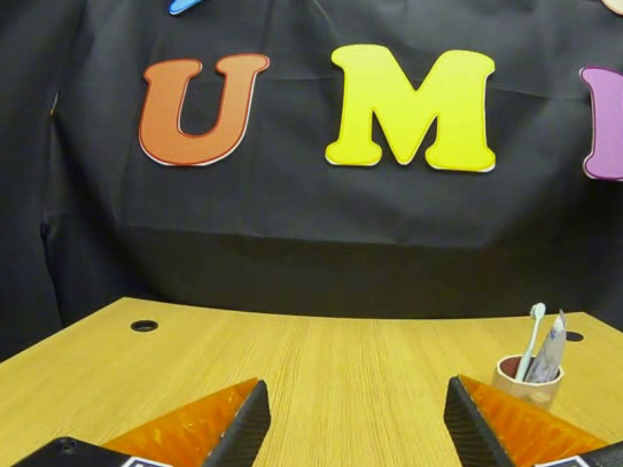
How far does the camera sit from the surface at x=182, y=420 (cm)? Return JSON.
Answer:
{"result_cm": 10}
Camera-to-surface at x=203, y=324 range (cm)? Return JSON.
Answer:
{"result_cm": 56}
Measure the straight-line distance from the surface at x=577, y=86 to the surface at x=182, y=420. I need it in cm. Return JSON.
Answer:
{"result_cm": 80}
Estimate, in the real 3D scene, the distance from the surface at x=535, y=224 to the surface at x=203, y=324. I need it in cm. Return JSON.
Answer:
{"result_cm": 60}
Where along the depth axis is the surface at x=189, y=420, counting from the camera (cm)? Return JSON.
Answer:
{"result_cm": 10}
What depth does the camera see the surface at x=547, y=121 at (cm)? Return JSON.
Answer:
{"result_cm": 54}
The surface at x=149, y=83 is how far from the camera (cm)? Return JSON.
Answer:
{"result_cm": 63}
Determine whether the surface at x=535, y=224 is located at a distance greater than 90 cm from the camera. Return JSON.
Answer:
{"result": false}
